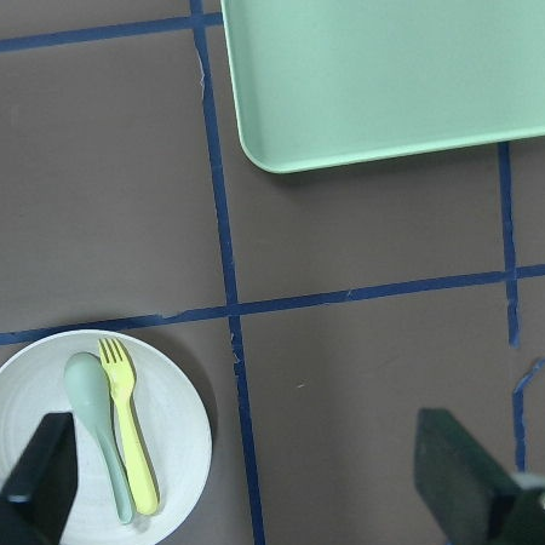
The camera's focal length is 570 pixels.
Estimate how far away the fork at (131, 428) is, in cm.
48.8
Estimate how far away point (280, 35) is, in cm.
45.7
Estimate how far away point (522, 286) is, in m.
0.484
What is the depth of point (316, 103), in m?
0.462
